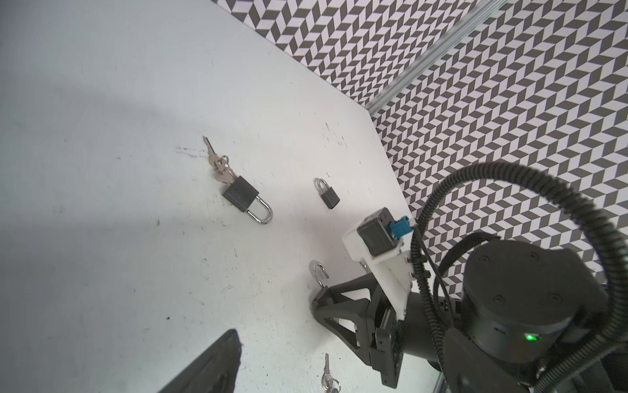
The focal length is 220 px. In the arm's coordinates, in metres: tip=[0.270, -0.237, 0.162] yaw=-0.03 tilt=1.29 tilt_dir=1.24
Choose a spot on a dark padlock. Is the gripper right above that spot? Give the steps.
Dark padlock: at (330, 198)
Spot straight below the gripper: (203, 375)
Error right in the image ≈ 0.115 m
Error up in the image ≈ 0.244 m
Image right, in the arm's axes = (cos(yaw), sin(yaw)) = (cos(-0.03), sin(-0.03)) = (1.000, -0.030)
Image up, in the arm's axes = (-sin(yaw), cos(yaw)) = (0.030, 1.000)
Move = error right · image right + error up · image up = 0.115 · (1.000, -0.030) + 0.244 · (0.030, 1.000) = (0.122, 0.241) m
Target = tip + move = (0.270, -0.237) + (0.122, 0.241) = (0.392, 0.004) m
Length of the move = √(0.122² + 0.241²) = 0.270 m
Lined up (within 0.02 m)? 0.270 ≥ 0.02, so no
